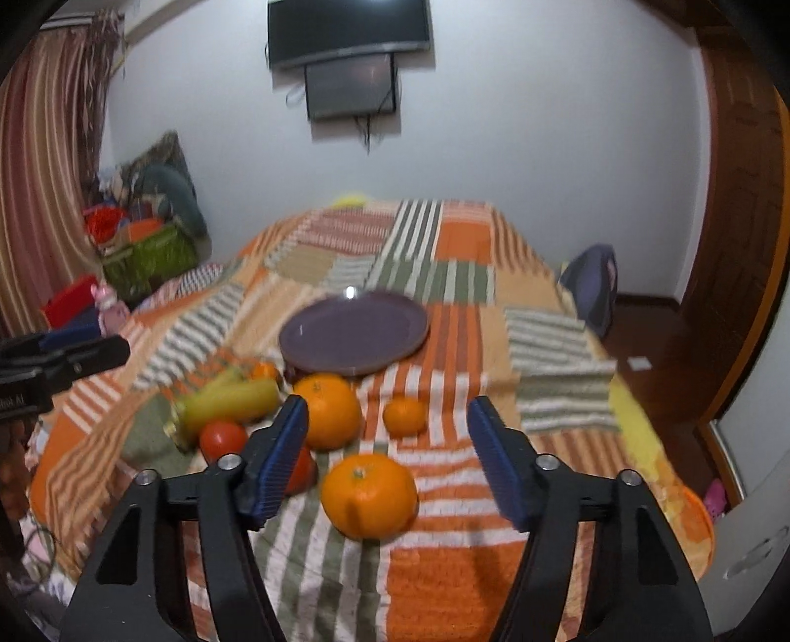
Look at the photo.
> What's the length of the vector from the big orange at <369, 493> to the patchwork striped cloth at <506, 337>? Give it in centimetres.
approximately 26.3 centimetres
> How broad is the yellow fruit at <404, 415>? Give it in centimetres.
approximately 3.8 centimetres
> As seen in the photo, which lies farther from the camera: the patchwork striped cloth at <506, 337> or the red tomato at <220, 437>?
the patchwork striped cloth
